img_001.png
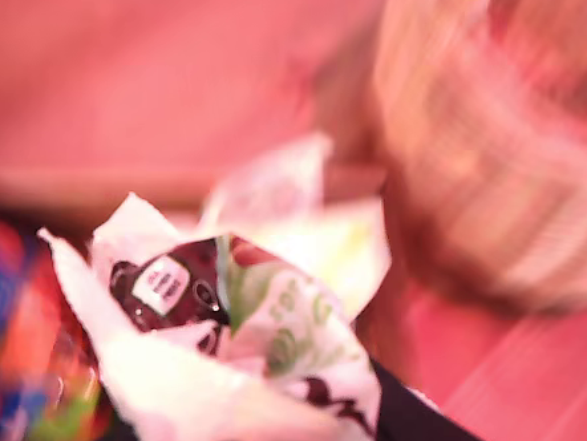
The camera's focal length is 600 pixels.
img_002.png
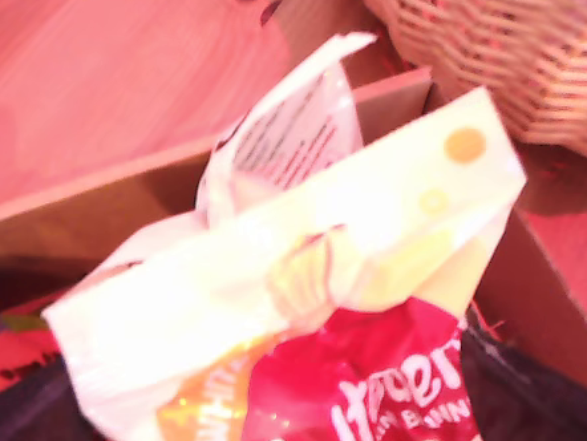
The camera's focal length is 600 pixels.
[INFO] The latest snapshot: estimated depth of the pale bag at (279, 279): 0.126m
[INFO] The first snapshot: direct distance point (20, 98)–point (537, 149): 0.296m
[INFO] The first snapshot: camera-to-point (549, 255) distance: 0.294m
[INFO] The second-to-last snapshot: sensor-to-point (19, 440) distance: 0.244m
